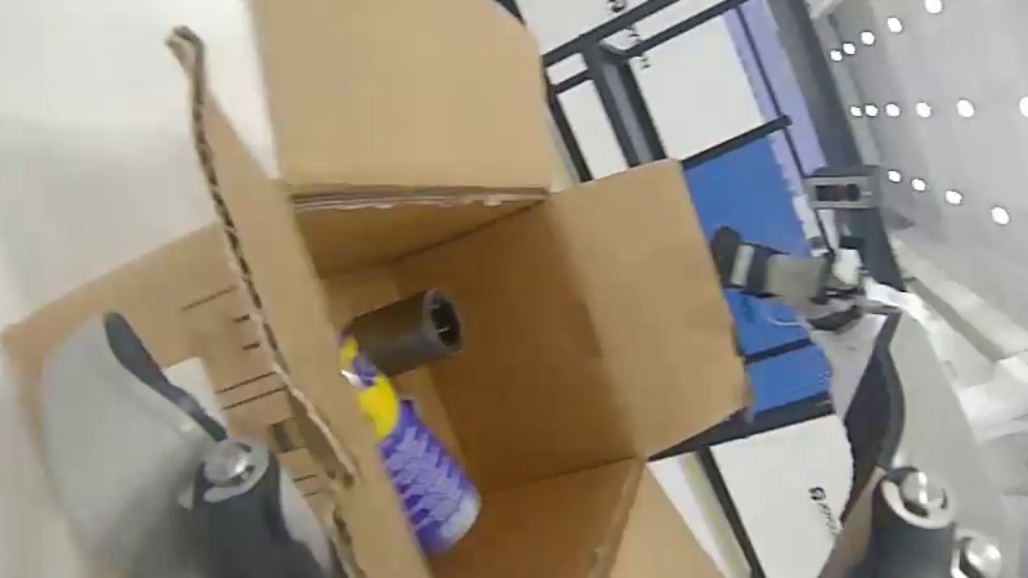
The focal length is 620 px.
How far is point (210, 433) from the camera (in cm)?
8.0
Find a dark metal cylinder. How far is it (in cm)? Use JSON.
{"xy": [417, 331], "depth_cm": 40.1}
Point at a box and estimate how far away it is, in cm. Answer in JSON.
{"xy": [405, 95], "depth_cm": 27.2}
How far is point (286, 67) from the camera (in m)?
0.201
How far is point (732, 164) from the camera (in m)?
3.115
